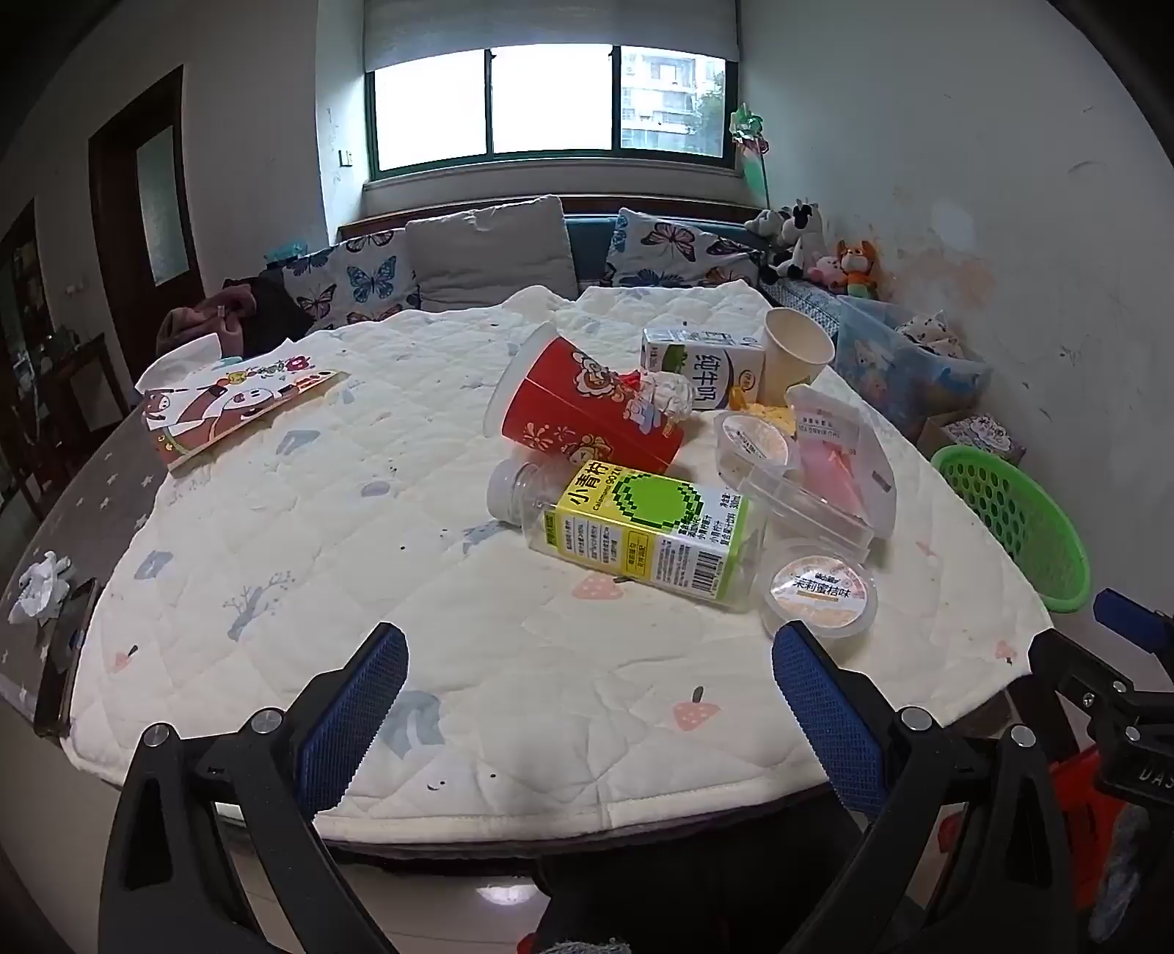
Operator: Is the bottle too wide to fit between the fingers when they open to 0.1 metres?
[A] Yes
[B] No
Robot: [B]
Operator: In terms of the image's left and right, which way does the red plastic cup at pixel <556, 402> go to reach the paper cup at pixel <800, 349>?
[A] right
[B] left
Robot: [A]
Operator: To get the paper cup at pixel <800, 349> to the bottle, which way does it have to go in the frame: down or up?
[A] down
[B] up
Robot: [A]
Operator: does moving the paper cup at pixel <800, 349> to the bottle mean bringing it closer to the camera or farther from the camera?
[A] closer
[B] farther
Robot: [A]
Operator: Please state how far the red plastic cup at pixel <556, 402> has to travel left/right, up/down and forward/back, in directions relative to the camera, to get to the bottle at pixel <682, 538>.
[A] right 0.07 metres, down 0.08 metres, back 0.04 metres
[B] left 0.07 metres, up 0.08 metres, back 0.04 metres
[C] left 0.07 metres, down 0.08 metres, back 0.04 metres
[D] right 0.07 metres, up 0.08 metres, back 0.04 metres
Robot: [A]
